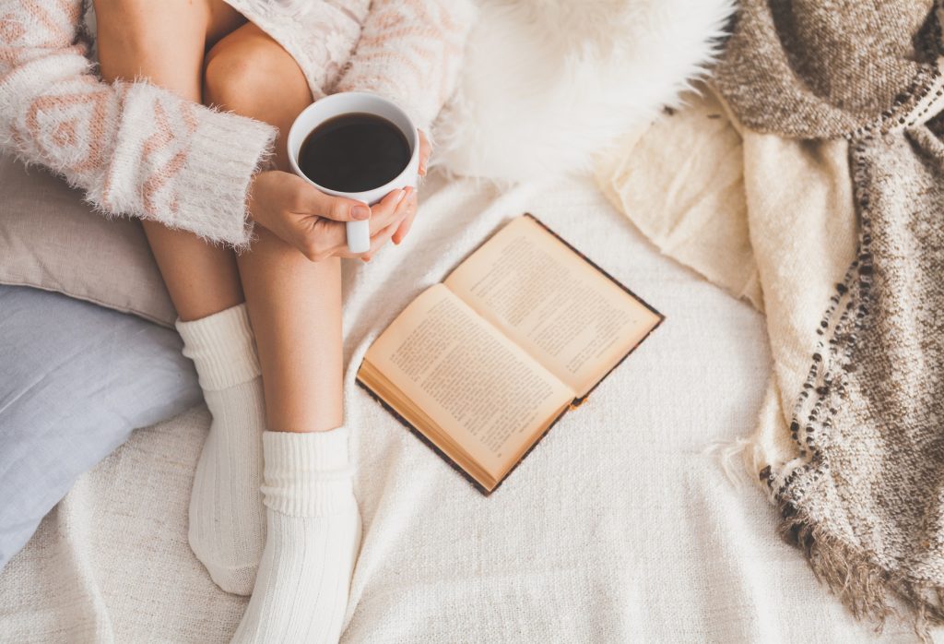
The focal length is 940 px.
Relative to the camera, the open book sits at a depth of 36.3 in.
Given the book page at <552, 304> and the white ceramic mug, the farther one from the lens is the book page.
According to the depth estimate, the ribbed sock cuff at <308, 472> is 33.1 in from the camera.
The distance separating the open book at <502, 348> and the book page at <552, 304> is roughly 3.1 in.
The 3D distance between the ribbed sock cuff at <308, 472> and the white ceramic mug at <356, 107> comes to 12.7 in.
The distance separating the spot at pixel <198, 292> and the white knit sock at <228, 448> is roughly 5.8 in.
